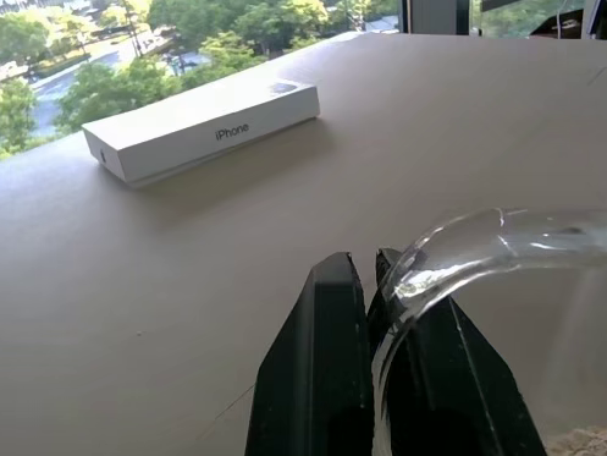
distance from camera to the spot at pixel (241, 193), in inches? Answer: 11.7 in
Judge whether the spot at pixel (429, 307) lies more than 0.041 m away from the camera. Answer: Yes
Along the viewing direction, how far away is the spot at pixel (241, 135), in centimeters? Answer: 36.9 cm
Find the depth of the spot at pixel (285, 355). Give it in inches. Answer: 2.7 in
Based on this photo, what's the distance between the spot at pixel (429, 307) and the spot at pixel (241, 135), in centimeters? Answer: 31.4 cm
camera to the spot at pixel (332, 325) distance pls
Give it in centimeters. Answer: 6.9 cm
